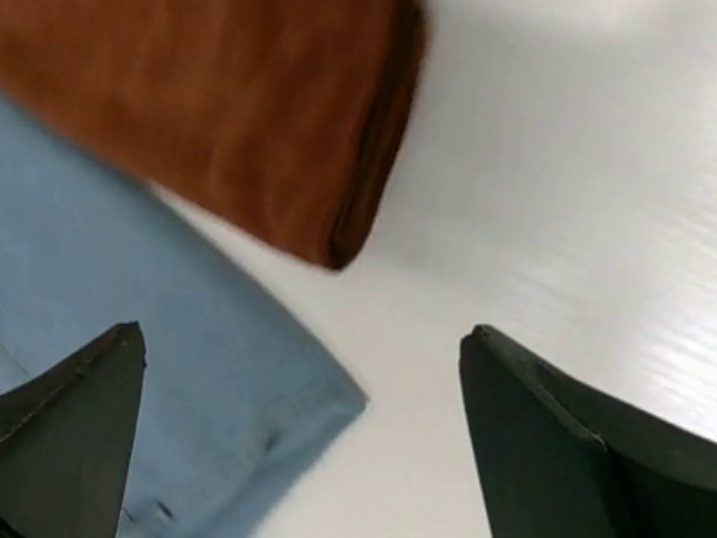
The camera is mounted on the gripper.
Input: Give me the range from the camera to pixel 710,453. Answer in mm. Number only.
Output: 84
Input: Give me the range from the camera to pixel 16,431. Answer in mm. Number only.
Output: 87
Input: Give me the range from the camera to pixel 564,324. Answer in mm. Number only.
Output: 274
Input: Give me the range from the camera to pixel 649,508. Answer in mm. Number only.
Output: 72
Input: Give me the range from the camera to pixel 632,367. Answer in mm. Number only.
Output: 269
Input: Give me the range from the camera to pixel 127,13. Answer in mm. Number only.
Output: 282
